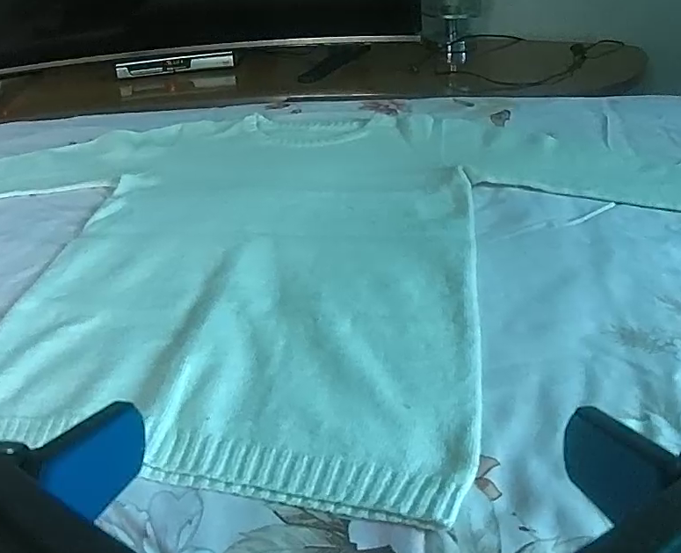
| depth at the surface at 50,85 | 135 centimetres |
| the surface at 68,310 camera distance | 47 centimetres |
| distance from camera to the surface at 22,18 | 126 centimetres |
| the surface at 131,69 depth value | 131 centimetres |
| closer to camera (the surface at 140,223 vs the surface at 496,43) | The surface at 140,223 |
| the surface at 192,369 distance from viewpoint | 41 centimetres |
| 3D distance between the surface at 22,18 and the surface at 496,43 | 106 centimetres |
